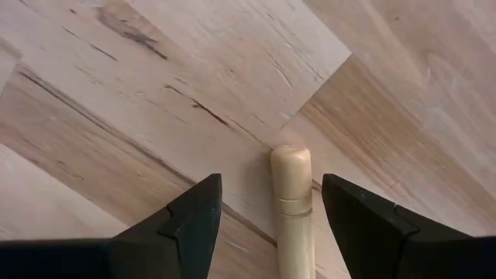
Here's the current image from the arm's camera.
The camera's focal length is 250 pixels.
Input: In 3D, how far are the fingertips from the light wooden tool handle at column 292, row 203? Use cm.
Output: 1.1 centimeters
